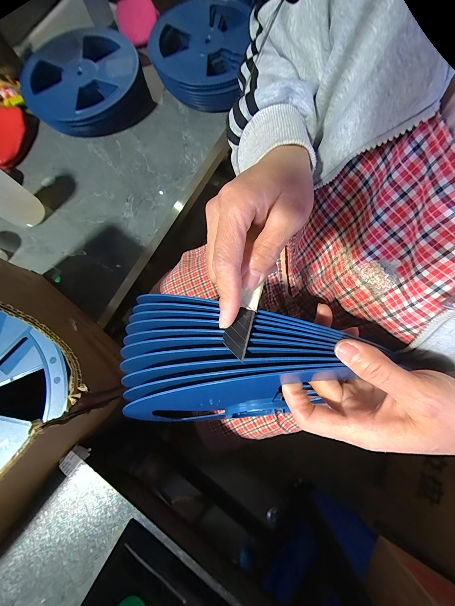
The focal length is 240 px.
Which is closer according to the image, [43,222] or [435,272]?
[435,272]

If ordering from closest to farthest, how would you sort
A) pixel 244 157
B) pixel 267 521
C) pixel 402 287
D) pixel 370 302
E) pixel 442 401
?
1. pixel 442 401
2. pixel 402 287
3. pixel 370 302
4. pixel 244 157
5. pixel 267 521

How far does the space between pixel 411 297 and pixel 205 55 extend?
0.910 m

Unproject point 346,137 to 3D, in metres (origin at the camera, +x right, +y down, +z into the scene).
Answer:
(0.096, -0.133, 0.195)

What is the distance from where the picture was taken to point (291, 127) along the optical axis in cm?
19.5

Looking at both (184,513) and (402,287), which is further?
(184,513)

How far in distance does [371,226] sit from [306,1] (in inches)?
8.70

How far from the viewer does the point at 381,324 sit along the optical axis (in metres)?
0.225

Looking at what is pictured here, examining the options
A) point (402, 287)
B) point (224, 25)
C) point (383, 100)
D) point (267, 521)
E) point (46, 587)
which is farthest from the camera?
point (267, 521)

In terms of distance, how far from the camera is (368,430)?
15.8cm

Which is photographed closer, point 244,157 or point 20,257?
point 244,157

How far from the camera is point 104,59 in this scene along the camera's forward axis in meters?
0.699

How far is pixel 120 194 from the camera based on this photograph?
66.8 centimetres

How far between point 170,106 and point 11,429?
90.0cm

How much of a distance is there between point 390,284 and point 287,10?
0.939 ft

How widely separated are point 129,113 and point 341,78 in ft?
2.359

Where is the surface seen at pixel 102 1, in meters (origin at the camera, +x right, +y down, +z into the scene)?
(-0.429, -1.036, 0.835)

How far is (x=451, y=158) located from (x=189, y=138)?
74.2 cm

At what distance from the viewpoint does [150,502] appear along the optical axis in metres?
0.829

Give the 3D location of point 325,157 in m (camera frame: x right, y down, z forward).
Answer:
(0.088, -0.131, 0.218)

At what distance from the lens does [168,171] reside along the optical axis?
67.3 cm

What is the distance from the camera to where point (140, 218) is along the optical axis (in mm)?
645

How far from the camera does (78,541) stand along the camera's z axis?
29.2cm
